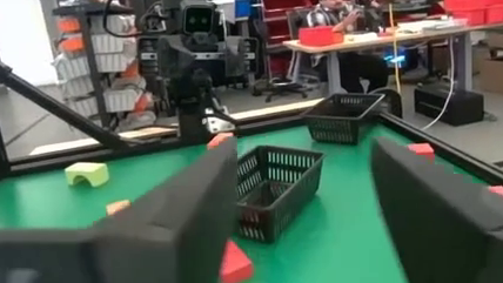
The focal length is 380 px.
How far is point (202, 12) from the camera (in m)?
0.58
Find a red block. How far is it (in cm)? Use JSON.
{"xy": [237, 270], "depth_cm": 35.9}
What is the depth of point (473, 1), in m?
2.78
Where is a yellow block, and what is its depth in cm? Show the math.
Location: (92, 172)
Opposite edges: (66, 172), (108, 176)
Span in pixels = √((108 - 66)² + (176 - 172)²) = 42 px
True span ≈ 6.8 cm
Depth = focal length · true span / span in pixels = 380 · 6.8 / 42 = 61.5 cm
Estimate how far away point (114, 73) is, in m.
2.89
